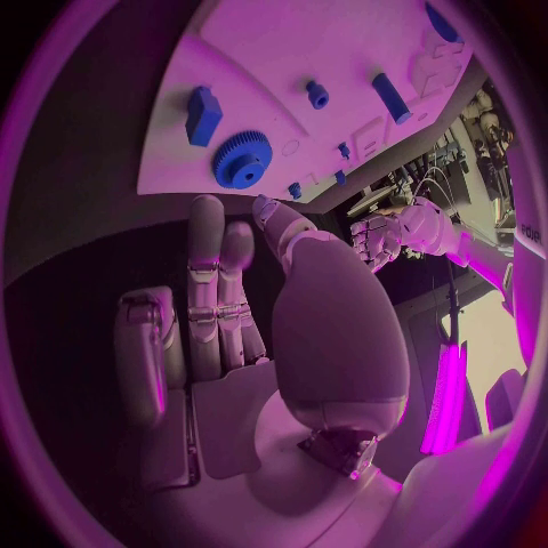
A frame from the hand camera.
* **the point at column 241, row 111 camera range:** 9 centimeters
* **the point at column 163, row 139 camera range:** 8 centimeters
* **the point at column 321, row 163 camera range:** 23 centimeters
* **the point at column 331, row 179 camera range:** 32 centimeters
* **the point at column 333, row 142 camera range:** 18 centimeters
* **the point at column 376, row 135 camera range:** 17 centimeters
